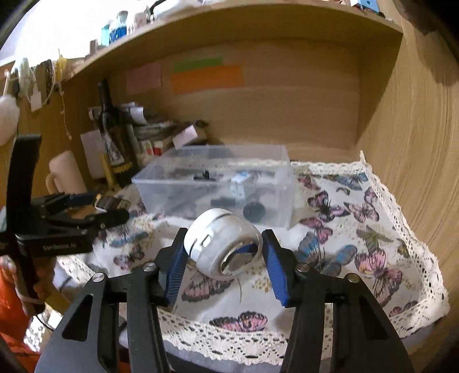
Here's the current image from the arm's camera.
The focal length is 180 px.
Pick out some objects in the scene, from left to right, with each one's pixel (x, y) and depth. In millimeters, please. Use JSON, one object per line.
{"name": "dark glass bottle", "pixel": [122, 158], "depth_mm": 378}
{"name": "pink sticky note", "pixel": [147, 77], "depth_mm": 423}
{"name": "green sticky note", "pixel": [182, 66], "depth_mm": 391}
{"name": "orange sticky note", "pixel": [227, 76], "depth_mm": 387}
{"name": "clear plastic box", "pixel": [237, 186], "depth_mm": 228}
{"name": "black round object", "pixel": [254, 212], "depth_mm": 246}

